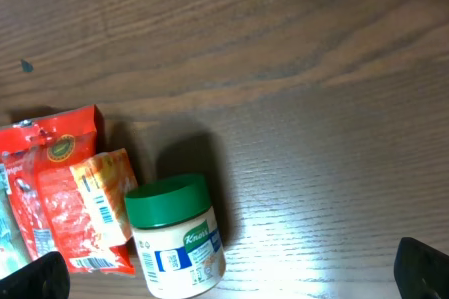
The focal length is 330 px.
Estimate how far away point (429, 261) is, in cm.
7.9
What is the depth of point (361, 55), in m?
0.233
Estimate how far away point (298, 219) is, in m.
0.270
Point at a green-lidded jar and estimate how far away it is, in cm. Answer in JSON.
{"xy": [169, 206], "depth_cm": 23.2}
